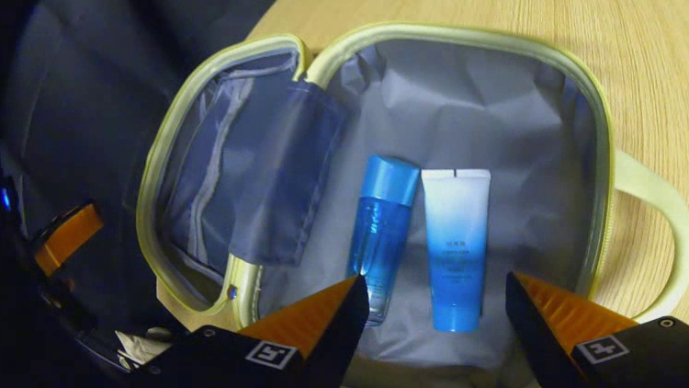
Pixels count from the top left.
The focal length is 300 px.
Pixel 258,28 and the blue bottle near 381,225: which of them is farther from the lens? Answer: pixel 258,28
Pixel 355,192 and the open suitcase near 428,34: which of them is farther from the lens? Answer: pixel 355,192
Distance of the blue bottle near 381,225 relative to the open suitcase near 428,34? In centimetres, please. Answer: about 16.9 centimetres
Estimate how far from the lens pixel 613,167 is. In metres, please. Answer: about 0.105 metres
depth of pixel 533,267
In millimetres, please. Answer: about 168 millimetres
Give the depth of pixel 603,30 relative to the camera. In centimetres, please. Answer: about 16.8 centimetres
